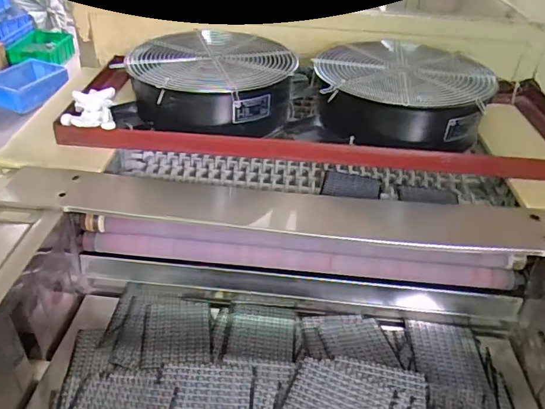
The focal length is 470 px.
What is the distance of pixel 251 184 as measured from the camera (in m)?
0.865

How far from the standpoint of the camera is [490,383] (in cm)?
68.0

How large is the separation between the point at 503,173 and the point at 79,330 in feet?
2.567

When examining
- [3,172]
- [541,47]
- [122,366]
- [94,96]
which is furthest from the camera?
[541,47]

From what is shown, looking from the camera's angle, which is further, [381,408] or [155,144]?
[155,144]

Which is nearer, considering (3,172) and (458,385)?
(458,385)

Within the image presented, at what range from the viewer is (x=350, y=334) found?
726mm

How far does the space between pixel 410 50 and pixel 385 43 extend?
5.8 centimetres

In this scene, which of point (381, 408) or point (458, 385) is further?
point (458, 385)

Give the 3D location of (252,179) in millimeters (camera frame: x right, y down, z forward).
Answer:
(-38, -47, 879)

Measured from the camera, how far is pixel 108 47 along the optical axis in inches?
41.53

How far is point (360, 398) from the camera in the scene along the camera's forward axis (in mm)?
489

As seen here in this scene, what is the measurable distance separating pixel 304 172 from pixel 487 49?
1.668 feet

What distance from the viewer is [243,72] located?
850 mm

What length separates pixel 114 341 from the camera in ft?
2.269

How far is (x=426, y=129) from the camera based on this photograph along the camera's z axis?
2.786 feet

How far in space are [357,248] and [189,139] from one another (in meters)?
0.351

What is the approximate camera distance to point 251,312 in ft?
2.470

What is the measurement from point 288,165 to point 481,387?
1.595 feet

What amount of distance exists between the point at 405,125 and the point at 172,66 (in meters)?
0.426

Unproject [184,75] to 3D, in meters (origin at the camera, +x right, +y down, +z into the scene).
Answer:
(-0.153, -0.224, 0.811)

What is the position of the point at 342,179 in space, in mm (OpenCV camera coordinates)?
(129, -47, 891)

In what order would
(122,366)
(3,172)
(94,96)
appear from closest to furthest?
(122,366) → (3,172) → (94,96)
